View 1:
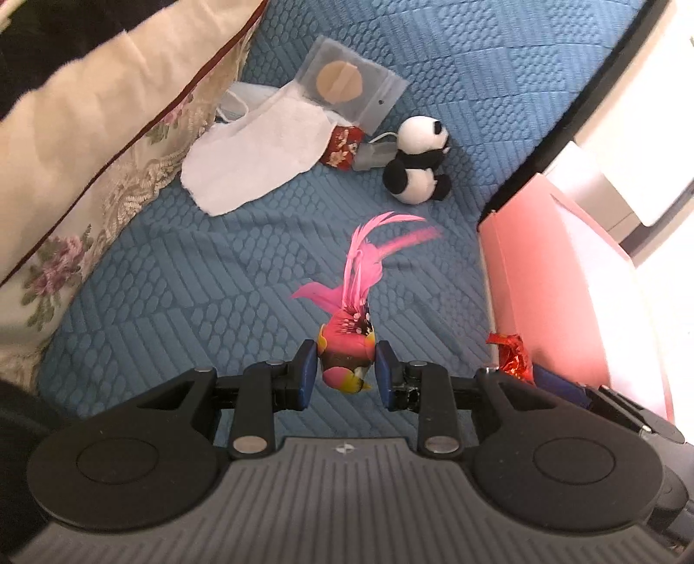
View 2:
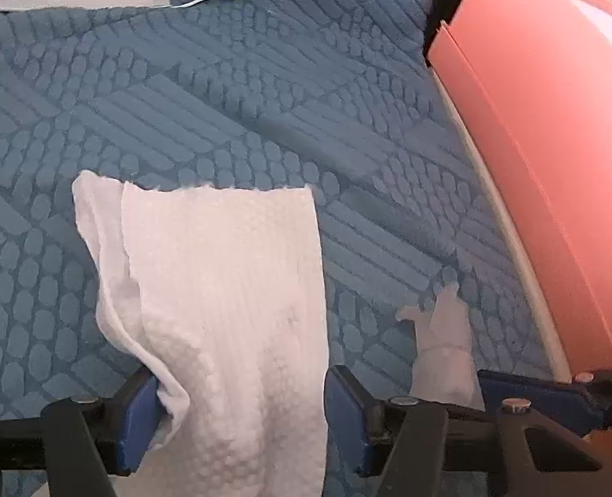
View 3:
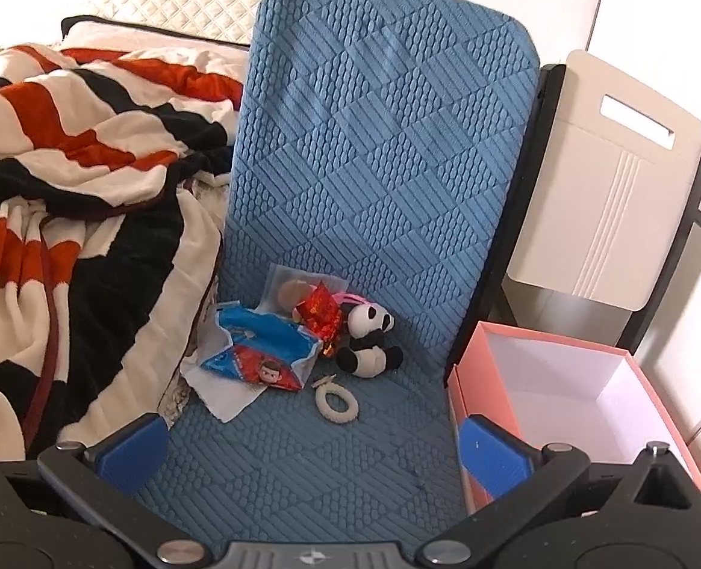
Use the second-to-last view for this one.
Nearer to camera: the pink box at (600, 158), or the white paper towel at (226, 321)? The nearer one is the white paper towel.
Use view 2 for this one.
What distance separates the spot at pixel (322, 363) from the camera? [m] 0.178 m or so.
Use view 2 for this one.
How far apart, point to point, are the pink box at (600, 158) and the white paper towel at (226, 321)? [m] Somewhere around 0.208 m.
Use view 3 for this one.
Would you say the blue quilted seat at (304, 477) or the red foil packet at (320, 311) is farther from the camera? It would be the red foil packet.
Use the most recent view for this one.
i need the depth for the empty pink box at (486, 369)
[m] Somewhere near 0.554 m.
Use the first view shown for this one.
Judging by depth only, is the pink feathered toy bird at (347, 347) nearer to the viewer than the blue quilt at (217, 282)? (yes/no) yes
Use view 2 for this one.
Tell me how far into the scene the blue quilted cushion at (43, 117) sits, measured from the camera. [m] The blue quilted cushion at (43, 117) sits about 0.212 m away.
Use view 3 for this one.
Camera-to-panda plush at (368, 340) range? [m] Roughly 0.617 m from the viewpoint.
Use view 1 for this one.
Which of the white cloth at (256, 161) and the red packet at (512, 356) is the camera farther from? The more distant is the white cloth.
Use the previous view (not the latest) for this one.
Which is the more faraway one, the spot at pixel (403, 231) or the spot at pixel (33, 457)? Looks like the spot at pixel (403, 231).
